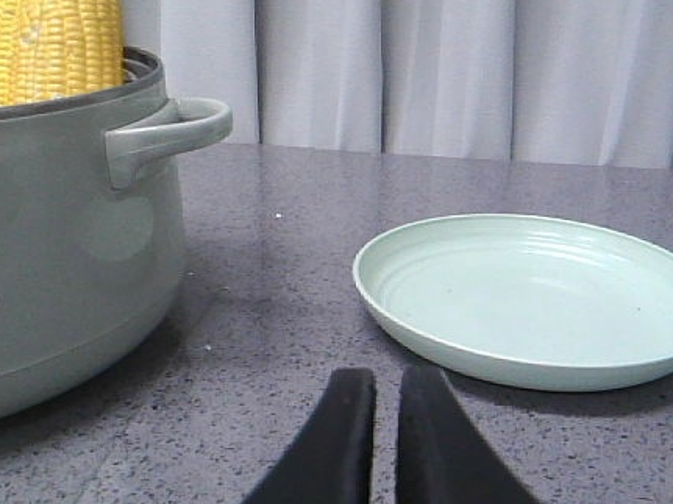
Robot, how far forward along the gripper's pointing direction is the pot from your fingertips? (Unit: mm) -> Approx. 172 mm.
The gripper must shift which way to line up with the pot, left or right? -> Left.
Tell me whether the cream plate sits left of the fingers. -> Nope.
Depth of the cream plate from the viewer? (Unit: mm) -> Approx. 445 mm.
